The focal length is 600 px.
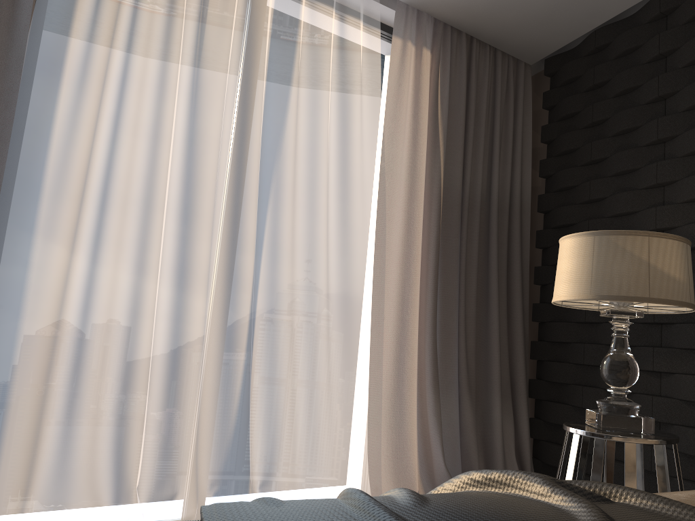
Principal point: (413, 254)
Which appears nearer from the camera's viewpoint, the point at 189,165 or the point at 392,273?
the point at 189,165

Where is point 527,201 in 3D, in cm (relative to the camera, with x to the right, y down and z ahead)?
(65, -30, 336)

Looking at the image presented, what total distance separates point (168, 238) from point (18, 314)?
56 centimetres

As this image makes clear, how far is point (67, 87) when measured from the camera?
209cm

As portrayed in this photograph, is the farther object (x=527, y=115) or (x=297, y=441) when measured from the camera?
(x=527, y=115)

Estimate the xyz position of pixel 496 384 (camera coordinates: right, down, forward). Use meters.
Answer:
(0.41, 0.64, 2.94)

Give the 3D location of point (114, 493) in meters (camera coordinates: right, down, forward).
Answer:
(-1.05, 0.84, 2.09)

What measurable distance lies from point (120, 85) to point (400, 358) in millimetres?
1609

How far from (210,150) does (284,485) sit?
1.38 meters

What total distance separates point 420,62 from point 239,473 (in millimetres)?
2066

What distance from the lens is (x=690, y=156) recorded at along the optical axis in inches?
97.5

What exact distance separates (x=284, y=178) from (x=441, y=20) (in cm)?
127

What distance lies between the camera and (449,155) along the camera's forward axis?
10.1ft

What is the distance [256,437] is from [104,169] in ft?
3.92

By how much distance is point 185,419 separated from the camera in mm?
2193

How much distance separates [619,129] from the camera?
9.22 ft

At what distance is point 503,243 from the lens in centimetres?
323

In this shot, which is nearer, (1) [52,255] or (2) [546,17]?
(1) [52,255]

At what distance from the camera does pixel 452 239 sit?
3001 mm

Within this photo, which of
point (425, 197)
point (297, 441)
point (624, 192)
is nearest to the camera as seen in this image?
point (297, 441)

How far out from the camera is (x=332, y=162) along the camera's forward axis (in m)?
2.75

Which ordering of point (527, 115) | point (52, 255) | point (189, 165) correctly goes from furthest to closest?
point (527, 115)
point (189, 165)
point (52, 255)

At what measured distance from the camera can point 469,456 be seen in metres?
2.84
